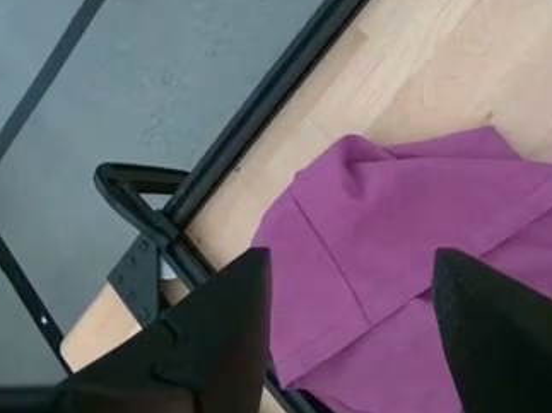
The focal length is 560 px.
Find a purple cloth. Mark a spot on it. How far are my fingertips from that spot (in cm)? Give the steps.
Where the fingertips would meet: at (356, 278), depth ≈ 11.0 cm
Purple cloth: at (381, 203), depth ≈ 36.2 cm
Forward = object depth - fingertip depth = 36.2 - 11.0 = 25.2 cm
Right of the fingertips ≈ 4.0 cm
Down from the fingertips ≈ -0.4 cm
Straight-line distance = sqrt(forward^2 + right^2 + down^2) = sqrt(25.2^2 + 4.0^2 + (-0.4)^2) = 25.5 cm
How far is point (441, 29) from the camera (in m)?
0.39
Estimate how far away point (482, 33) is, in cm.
37.5
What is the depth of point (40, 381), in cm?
172.2
